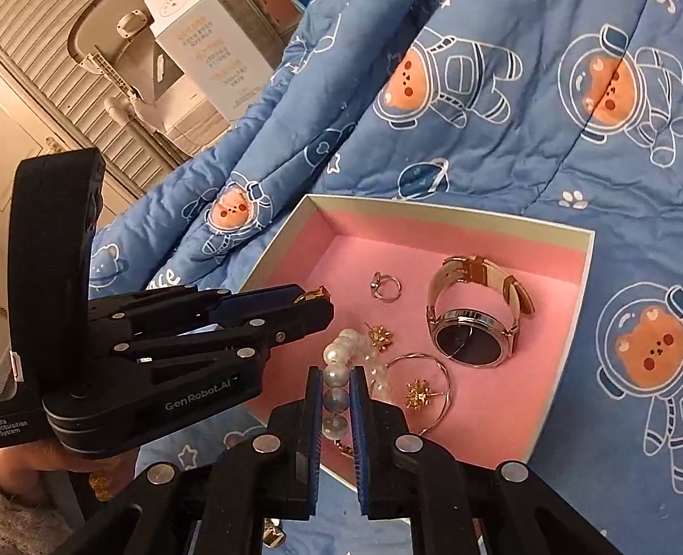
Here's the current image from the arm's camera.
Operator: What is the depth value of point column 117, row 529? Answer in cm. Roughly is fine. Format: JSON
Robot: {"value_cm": 4}
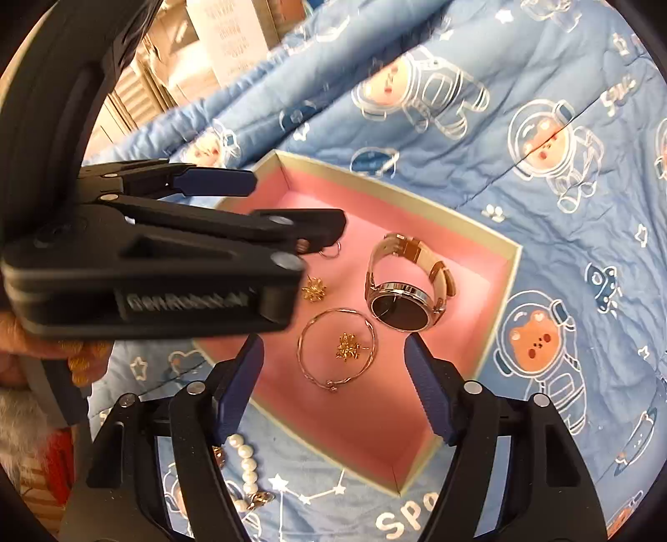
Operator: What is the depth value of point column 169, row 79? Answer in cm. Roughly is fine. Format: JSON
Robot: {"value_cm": 68}
